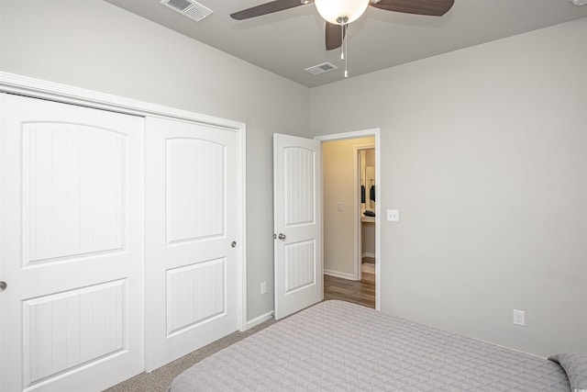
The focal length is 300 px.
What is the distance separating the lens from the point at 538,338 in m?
2.41

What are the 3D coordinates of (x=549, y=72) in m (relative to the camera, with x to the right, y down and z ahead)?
(2.03, -0.98, 2.37)

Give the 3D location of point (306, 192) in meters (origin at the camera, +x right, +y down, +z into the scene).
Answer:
(0.16, -0.04, 3.56)

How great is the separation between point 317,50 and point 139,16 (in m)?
1.47

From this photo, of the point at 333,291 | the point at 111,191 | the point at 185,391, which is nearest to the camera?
the point at 185,391

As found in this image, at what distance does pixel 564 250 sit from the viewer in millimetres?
2305

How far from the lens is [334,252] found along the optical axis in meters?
5.03

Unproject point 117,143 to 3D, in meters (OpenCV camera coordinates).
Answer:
(-1.26, -0.38, 2.14)

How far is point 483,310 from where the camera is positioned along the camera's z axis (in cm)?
265

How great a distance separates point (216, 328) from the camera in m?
2.76

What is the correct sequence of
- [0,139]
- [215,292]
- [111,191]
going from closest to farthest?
1. [0,139]
2. [111,191]
3. [215,292]

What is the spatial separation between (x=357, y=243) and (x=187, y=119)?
10.7ft

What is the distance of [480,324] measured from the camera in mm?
2666

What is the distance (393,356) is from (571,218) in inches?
77.3

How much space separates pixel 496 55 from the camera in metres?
2.58

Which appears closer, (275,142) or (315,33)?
(315,33)

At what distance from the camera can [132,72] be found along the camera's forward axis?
2.18 m

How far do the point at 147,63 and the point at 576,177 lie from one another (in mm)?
3363

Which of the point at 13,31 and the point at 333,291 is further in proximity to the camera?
the point at 333,291

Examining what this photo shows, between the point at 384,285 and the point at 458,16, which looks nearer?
the point at 458,16

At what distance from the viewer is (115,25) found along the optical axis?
81.8 inches

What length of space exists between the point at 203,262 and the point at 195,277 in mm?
143

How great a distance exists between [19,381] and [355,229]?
4.01m
